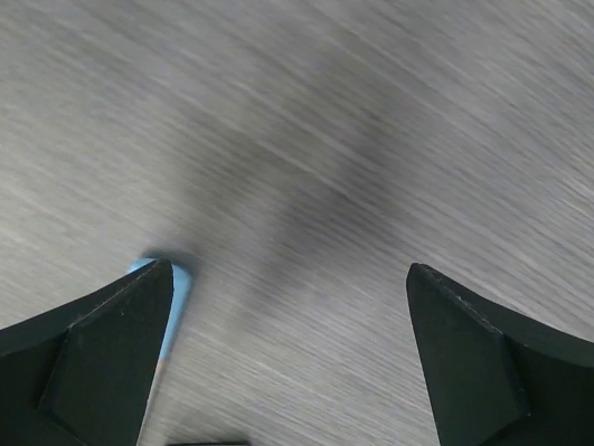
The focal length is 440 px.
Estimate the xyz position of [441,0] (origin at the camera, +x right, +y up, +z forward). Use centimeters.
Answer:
(5.2, 8.0, 15.6)

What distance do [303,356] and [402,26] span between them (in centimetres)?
14.0

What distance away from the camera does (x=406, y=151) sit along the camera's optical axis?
0.171m

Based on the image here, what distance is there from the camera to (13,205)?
0.172 m

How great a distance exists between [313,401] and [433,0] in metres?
0.174

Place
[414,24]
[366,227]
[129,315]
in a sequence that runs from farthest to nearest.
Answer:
[366,227] > [414,24] > [129,315]

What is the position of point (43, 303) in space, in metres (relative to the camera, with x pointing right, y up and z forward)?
(-0.107, -0.034, 0.184)

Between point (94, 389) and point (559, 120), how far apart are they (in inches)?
7.14

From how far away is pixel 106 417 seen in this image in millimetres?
99

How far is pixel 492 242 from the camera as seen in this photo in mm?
183

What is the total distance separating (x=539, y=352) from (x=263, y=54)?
13.1cm

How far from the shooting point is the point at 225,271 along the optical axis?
0.182 meters

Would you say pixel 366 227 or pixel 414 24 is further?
pixel 366 227

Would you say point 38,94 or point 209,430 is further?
point 209,430

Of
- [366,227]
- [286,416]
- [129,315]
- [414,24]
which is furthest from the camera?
[286,416]

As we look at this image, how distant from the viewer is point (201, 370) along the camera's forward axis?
0.640ft

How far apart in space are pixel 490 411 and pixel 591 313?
14.2cm

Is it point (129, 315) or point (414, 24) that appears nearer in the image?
point (129, 315)

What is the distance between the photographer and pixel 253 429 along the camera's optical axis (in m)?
0.205

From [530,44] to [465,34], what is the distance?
0.083 feet

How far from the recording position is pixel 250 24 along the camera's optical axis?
0.513 feet

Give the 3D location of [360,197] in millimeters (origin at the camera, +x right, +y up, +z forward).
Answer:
(25, 10, 175)

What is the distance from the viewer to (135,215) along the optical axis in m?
0.174
